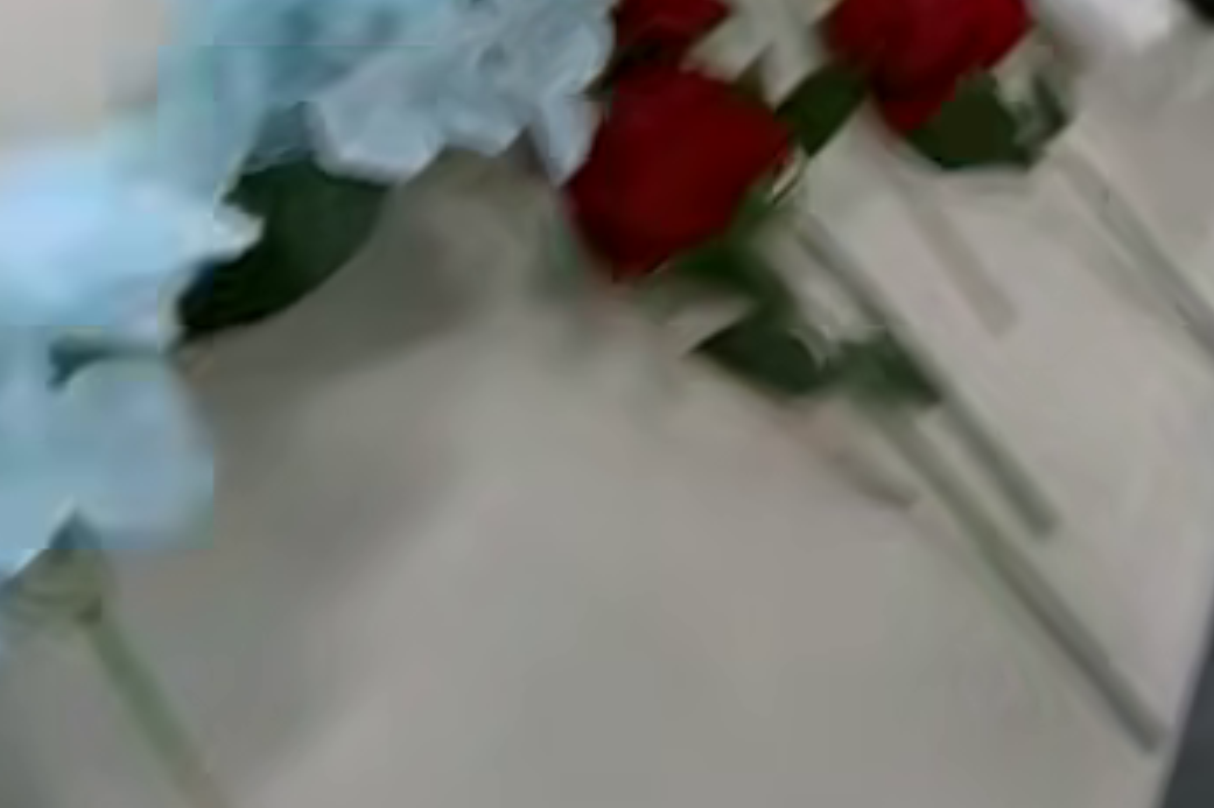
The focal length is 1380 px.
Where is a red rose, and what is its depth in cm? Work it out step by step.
Pixel: (666, 166)
Endpoints: (589, 247), (731, 88)
Size in the image = sqrt((731 - 589)**2 + (247 - 88)**2) = 213 px
Physical size ~ 7.7 cm
Depth = focal length * physical size / size in the image = 1380 * 7.7 / 213 = 49.9 cm
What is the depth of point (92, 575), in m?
0.366
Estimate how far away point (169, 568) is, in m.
0.376
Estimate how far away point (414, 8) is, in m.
0.397
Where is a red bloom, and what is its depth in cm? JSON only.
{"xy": [911, 26], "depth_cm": 61.1}
